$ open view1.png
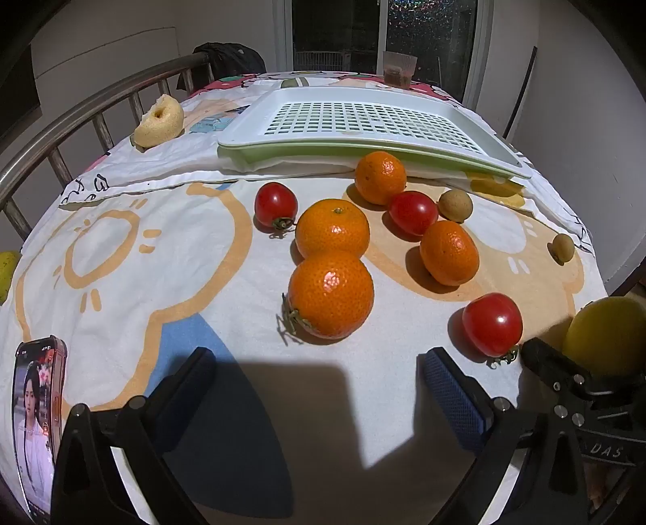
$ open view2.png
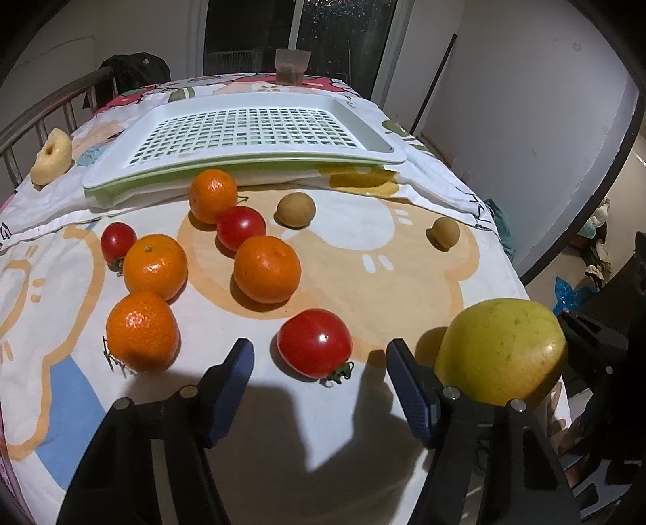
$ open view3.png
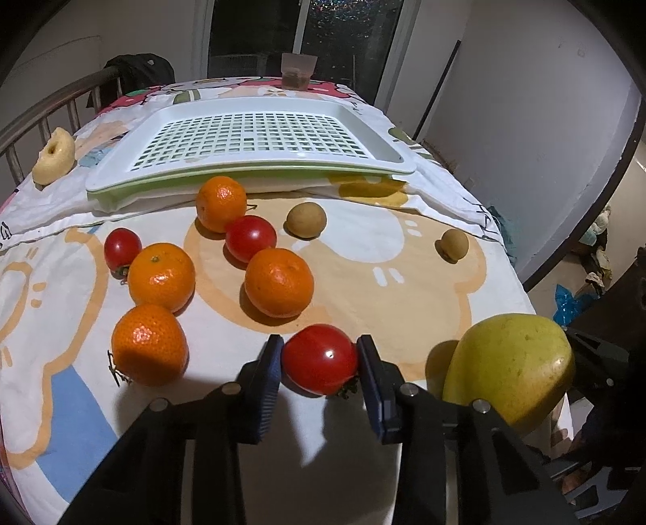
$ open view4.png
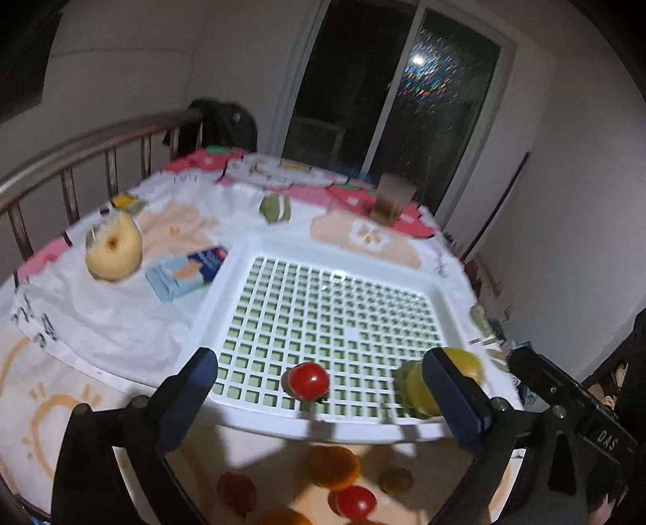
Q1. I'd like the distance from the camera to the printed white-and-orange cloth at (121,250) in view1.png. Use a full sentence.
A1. The camera sees the printed white-and-orange cloth at (121,250) in view1.png at a depth of 14.7 centimetres.

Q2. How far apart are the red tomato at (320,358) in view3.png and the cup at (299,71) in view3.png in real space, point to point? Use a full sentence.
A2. A straight line from the red tomato at (320,358) in view3.png to the cup at (299,71) in view3.png would be 63.4 centimetres long.

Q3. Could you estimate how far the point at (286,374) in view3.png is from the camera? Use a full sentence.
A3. The distance between the lens and the point at (286,374) in view3.png is 11.0 centimetres.

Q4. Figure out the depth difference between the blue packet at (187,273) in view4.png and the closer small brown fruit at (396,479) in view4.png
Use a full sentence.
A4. The front-to-back separation from the small brown fruit at (396,479) in view4.png back to the blue packet at (187,273) in view4.png is 11.1 centimetres.

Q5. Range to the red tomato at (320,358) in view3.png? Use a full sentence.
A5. The red tomato at (320,358) in view3.png lies at roughly 10.0 centimetres from the camera.

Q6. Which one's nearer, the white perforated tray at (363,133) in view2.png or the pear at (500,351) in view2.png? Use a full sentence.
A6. Between the white perforated tray at (363,133) in view2.png and the pear at (500,351) in view2.png, the one that comes first in depth is the pear.

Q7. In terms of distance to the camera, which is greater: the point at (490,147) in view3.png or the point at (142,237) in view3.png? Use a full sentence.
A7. Between the point at (490,147) in view3.png and the point at (142,237) in view3.png, the more distant from the lens is the point at (490,147) in view3.png.

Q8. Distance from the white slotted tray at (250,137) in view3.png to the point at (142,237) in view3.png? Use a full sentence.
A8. Going straight from the point at (142,237) in view3.png to the white slotted tray at (250,137) in view3.png covers 17.3 centimetres.

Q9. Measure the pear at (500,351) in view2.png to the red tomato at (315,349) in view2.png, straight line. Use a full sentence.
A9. The direct distance between the pear at (500,351) in view2.png and the red tomato at (315,349) in view2.png works out to 8.3 centimetres.

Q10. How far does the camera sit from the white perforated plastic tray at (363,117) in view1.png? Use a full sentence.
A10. The photo places the white perforated plastic tray at (363,117) in view1.png at a depth of 27.4 centimetres.

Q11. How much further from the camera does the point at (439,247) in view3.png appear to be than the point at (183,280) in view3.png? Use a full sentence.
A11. The depth offset of the point at (439,247) in view3.png relative to the point at (183,280) in view3.png is 8.8 centimetres.

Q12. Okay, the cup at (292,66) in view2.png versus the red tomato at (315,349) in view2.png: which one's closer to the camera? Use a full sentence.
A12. Comparing the cup at (292,66) in view2.png and the red tomato at (315,349) in view2.png, the smaller distance from the camera belongs to the red tomato.

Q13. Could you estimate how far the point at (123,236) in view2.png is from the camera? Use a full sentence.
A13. The point at (123,236) in view2.png lies at roughly 12.6 centimetres from the camera.

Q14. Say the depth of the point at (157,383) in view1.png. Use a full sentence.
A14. The point at (157,383) in view1.png lies at roughly 9.9 centimetres from the camera.

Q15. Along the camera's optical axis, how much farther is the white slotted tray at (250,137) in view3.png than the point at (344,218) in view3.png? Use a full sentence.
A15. Along the optical axis, the white slotted tray at (250,137) in view3.png lies beyond the point at (344,218) in view3.png by 5.0 centimetres.

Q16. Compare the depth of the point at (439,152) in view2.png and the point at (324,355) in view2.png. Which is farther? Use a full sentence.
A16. Measured from the camera, the farther of the point at (439,152) in view2.png and the point at (324,355) in view2.png is the point at (439,152) in view2.png.

